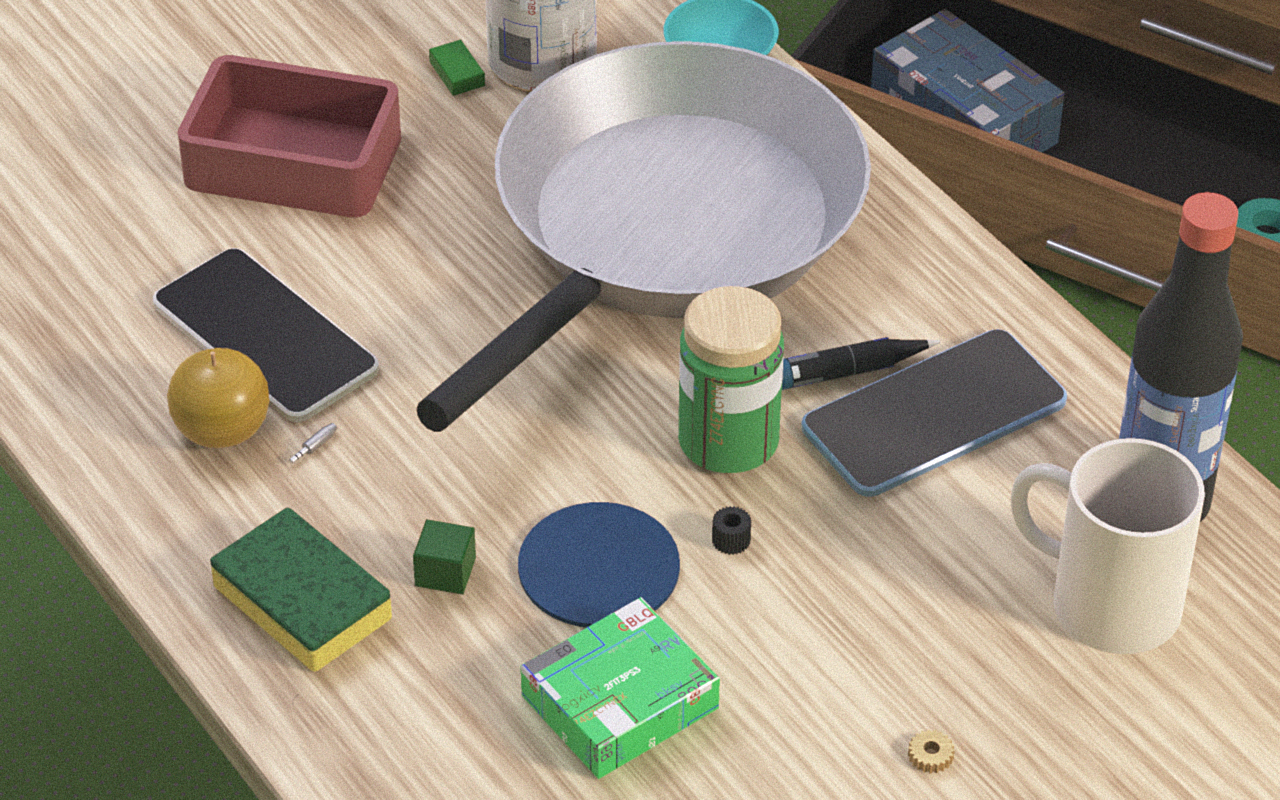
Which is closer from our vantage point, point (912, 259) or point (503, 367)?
point (503, 367)

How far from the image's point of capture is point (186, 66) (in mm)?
2259

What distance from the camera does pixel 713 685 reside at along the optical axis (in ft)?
6.090

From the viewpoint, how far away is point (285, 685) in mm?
1886

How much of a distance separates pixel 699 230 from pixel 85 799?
2.598 ft

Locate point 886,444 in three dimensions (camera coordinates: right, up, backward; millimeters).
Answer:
(148, -27, -2007)

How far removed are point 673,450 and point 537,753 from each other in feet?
0.799

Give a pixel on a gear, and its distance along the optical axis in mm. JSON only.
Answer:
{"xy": [931, 759], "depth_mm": 1842}

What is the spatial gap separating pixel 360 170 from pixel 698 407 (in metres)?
0.310

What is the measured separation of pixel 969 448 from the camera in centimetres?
200.9

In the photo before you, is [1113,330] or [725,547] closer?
[725,547]

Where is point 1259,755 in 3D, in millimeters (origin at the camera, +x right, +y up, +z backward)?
(345, -198, -1855)

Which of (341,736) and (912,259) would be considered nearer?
(341,736)

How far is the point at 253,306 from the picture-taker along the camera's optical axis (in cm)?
208.7

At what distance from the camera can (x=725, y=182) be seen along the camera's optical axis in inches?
85.62

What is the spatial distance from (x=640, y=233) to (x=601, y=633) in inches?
14.04

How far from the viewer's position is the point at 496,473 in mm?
2000

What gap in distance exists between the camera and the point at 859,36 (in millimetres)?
3194

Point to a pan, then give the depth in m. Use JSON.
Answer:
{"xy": [665, 189], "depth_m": 2.170}
